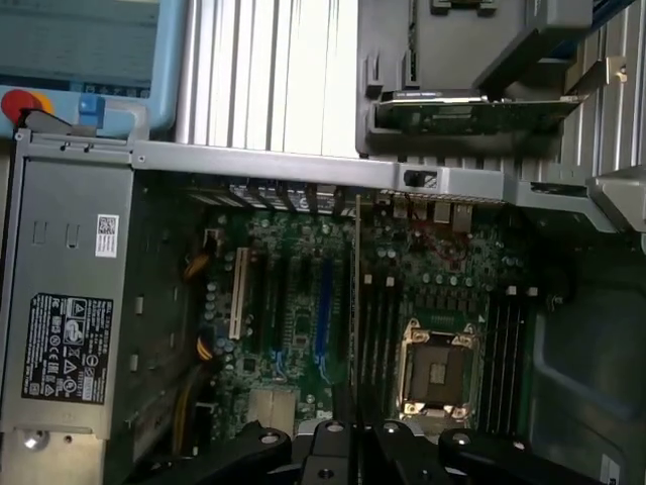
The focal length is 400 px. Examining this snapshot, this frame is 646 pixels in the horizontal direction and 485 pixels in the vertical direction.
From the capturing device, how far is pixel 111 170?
239 millimetres

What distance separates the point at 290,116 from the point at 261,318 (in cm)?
20.6

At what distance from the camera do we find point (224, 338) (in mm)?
383

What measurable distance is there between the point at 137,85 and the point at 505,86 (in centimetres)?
35.1

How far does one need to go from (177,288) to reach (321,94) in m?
0.239

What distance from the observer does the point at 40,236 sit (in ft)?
0.780

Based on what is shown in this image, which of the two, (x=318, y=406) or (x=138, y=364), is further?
(x=318, y=406)

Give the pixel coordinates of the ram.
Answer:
(355, 304)

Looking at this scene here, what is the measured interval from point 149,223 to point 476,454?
24.1 centimetres

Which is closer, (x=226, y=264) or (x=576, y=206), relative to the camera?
(x=576, y=206)

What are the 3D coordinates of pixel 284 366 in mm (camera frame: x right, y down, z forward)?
(-37, 116, 386)

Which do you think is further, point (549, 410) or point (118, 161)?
point (549, 410)

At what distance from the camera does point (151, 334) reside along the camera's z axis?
28.9 centimetres

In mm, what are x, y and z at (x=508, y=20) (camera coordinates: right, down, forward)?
(189, -230, 399)

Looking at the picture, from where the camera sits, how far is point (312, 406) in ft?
1.266

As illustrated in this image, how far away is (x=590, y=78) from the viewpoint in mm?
292

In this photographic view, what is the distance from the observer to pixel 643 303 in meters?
0.259

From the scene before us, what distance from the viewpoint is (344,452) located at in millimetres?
94
